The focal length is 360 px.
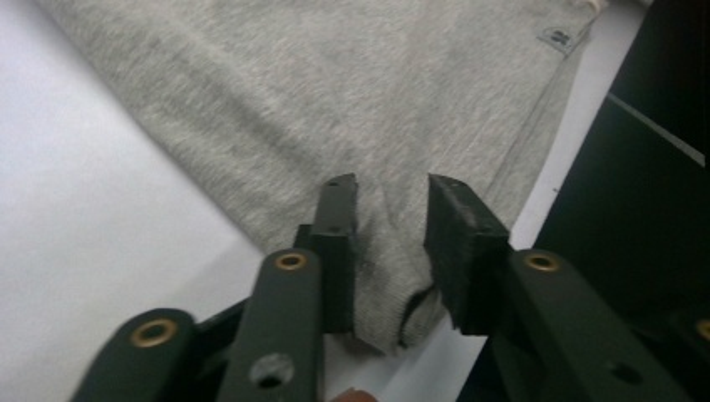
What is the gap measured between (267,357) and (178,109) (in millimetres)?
104

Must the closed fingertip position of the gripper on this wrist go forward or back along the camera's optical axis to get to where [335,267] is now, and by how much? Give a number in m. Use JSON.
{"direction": "back", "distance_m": 0.037}

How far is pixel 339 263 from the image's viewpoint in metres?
0.075

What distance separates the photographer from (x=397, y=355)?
9.2cm

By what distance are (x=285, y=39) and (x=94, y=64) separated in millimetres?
73

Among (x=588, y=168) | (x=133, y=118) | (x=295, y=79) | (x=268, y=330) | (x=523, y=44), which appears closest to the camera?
(x=268, y=330)

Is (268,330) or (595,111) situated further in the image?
(595,111)

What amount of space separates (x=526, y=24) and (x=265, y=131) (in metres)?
0.171

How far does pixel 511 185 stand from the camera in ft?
0.436

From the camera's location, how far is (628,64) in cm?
21.8

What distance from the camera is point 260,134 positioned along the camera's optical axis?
123mm

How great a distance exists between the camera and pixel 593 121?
7.18 inches

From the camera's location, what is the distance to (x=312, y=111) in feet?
0.436

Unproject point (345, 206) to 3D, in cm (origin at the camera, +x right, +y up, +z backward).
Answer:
(-0.2, -0.2, -8.7)

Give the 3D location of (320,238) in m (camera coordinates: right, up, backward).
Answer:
(-0.007, -0.008, -0.076)

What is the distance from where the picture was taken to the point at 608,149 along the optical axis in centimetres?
17.6

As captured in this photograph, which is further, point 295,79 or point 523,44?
point 523,44

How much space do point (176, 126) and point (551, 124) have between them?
0.156 m

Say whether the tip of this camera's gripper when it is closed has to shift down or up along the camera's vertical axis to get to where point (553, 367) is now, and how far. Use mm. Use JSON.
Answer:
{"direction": "down", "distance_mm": 17}

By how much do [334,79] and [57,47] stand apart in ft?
0.331

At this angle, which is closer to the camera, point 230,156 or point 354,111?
point 230,156

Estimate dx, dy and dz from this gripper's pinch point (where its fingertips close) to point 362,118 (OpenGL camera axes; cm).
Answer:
(-0.7, 3.7, -2.3)

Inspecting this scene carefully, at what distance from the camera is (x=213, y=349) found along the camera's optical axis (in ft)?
0.205

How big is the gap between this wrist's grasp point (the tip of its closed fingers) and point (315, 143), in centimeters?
3.5

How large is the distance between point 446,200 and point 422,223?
0.020 meters

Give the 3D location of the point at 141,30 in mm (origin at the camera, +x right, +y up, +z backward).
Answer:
(-79, 64, -135)

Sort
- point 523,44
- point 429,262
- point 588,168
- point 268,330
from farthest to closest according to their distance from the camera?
point 523,44 → point 588,168 → point 429,262 → point 268,330
